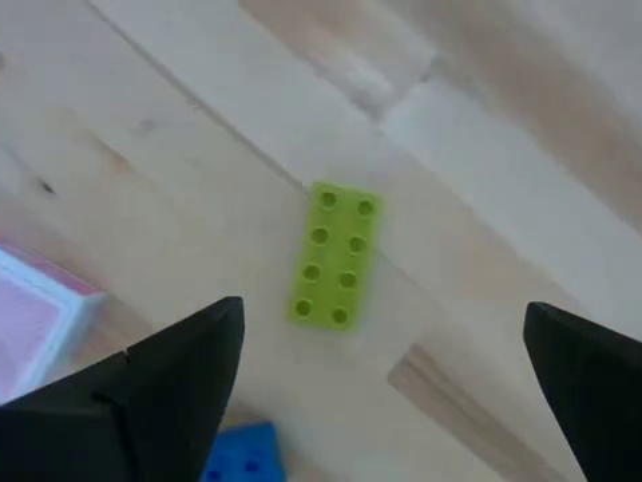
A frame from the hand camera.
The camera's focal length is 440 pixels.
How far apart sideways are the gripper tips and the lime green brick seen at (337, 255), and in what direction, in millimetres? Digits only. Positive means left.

15

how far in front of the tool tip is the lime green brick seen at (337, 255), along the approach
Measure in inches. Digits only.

3.5

